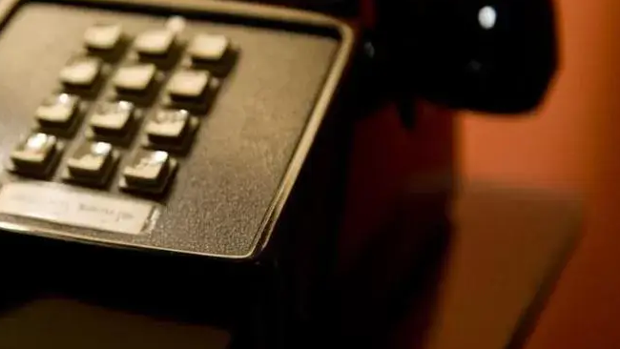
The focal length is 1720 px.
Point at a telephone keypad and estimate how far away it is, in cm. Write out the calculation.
Position in the image: (128, 107)
Endpoints: (25, 174), (223, 35)
Apparent span = √((223 - 25)² + (174 - 35)²) = 242 px
True span ≈ 7.5 cm
Depth = focal length × true span / apparent span = 1720 × 7.5 / 242 = 53.3 cm
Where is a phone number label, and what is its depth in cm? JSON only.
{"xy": [74, 207], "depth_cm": 50.7}
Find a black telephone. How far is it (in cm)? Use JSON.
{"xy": [195, 144], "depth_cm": 52.1}
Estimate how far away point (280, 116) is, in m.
0.523
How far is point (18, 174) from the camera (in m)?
0.523
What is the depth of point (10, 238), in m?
0.500
